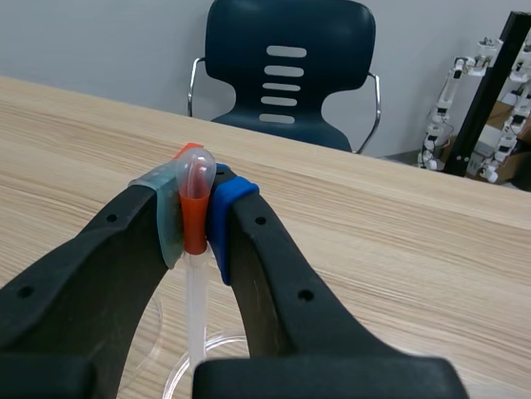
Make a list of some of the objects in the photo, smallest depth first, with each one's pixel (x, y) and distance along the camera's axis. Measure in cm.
1. clear petri dish: [145, 348]; 23.4 cm
2. clear petri dish: [233, 344]; 24.0 cm

